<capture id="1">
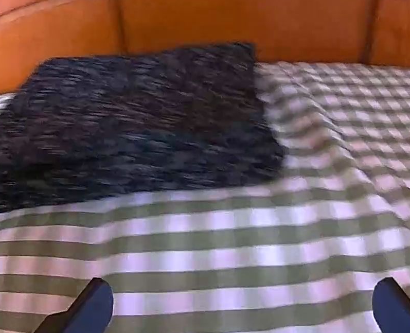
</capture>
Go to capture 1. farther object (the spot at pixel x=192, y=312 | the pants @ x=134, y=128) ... pants @ x=134, y=128
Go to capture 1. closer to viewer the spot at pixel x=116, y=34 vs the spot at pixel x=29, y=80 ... spot at pixel x=29, y=80
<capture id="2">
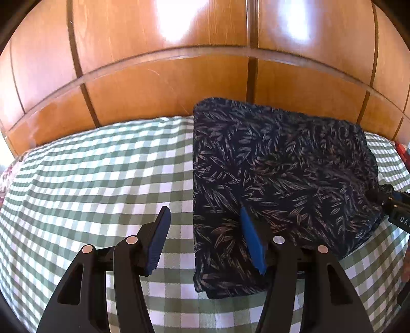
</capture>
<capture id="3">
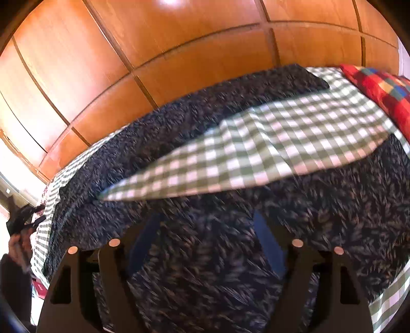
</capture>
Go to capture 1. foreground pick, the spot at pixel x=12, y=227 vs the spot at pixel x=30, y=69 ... spot at pixel x=12, y=227
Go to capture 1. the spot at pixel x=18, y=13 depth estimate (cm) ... 43.4
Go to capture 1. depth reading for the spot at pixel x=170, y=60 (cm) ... 33.4
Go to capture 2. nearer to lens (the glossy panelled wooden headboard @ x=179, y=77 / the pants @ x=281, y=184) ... pants
